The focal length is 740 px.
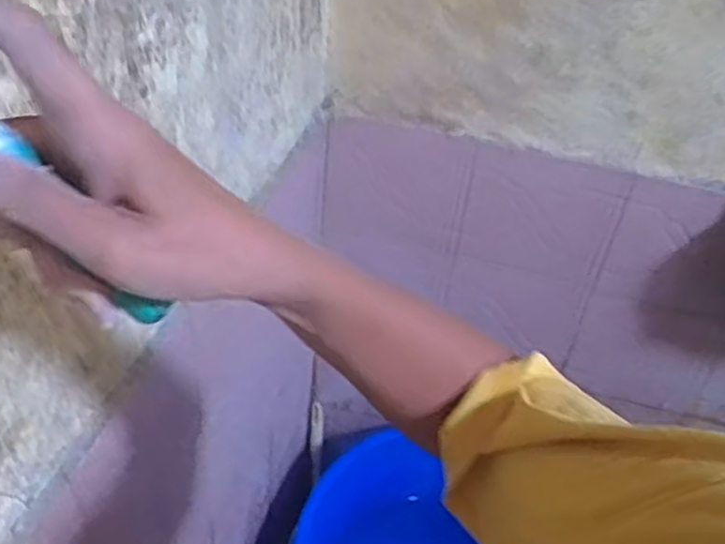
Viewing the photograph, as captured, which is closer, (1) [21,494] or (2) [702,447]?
(2) [702,447]

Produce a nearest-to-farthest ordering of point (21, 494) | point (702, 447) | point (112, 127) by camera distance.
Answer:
point (112, 127) < point (702, 447) < point (21, 494)

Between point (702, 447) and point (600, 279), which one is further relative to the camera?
point (600, 279)

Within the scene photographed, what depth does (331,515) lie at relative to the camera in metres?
1.026

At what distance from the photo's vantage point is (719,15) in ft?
2.540

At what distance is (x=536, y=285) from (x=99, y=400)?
0.694m

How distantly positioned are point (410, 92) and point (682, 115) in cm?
31.9

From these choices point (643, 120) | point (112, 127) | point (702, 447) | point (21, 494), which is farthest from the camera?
point (643, 120)

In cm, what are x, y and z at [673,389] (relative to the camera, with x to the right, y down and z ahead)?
(46.6, 17.6, 111.4)

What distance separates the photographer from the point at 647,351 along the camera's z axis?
3.481ft

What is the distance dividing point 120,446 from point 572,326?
0.719 m

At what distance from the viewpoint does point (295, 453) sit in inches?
49.14

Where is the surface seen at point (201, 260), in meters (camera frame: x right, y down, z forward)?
(-0.059, -0.004, 0.270)

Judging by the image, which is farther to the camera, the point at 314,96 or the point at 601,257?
the point at 601,257

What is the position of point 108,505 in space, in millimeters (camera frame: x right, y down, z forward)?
(-203, 187, 589)

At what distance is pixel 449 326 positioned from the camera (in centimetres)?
40.5

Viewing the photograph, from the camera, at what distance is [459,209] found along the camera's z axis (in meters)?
1.031

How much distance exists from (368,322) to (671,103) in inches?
25.84

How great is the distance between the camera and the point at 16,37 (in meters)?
0.237

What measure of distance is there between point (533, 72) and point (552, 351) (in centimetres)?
46.2

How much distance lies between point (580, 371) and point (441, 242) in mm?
306

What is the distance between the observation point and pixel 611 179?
3.015ft

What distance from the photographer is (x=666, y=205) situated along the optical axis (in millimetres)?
916
